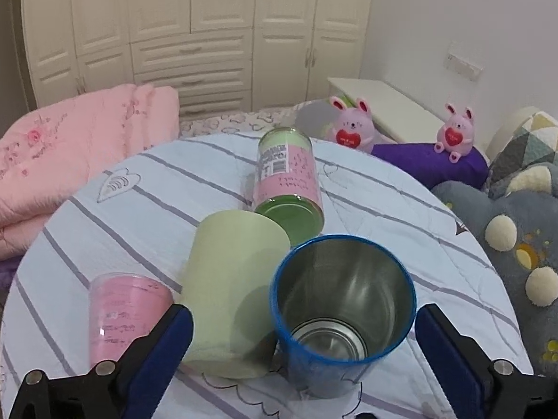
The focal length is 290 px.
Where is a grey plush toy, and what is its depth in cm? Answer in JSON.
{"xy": [550, 252], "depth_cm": 48.9}
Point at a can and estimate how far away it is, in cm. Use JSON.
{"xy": [286, 186], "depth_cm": 25.1}
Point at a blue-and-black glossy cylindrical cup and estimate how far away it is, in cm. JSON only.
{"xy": [341, 295], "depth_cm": 16.7}
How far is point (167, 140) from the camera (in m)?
0.94
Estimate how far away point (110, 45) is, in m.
1.26
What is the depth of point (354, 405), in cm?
17.9
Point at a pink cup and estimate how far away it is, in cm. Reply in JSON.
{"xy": [126, 306], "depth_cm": 16.1}
